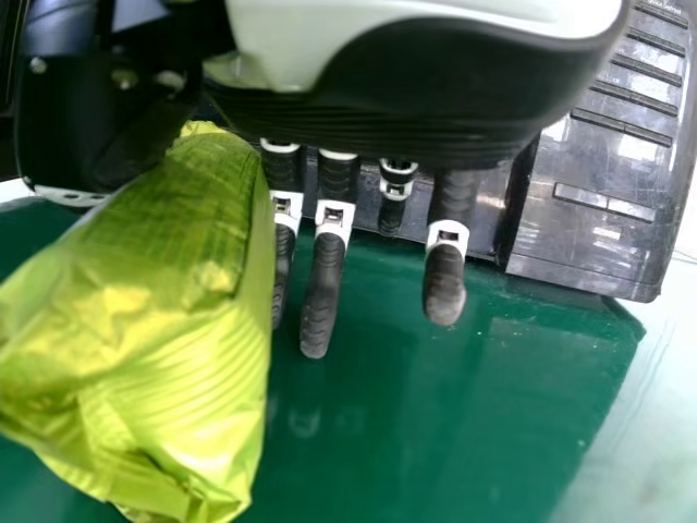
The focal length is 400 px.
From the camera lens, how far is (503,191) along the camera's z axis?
0.247 meters

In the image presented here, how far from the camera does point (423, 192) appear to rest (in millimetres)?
235

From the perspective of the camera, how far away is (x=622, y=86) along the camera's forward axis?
0.201 m

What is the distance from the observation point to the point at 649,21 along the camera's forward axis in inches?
7.39

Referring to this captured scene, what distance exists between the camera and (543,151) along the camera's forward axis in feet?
0.717
